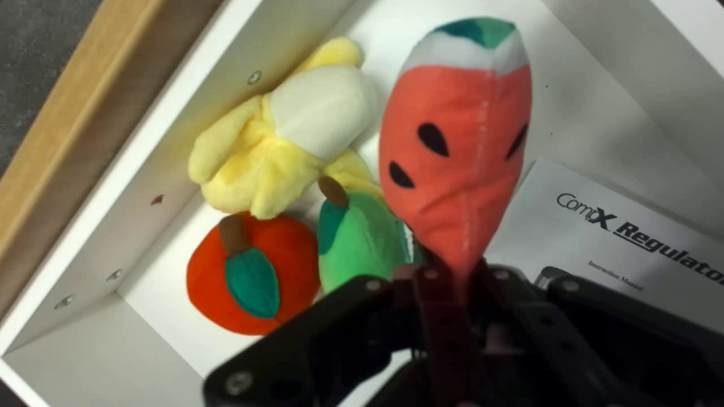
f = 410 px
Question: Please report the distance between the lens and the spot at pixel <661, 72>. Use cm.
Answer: Around 17.1 cm

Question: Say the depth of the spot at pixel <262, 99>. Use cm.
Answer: Around 23.2 cm

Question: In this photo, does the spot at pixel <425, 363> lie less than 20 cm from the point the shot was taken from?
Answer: Yes

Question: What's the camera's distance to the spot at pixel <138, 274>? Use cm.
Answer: Around 33.9 cm

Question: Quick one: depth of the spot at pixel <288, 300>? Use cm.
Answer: Around 24.5 cm

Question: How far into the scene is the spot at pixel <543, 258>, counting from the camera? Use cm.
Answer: Around 25.4 cm

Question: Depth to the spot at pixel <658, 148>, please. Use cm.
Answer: Around 22.7 cm

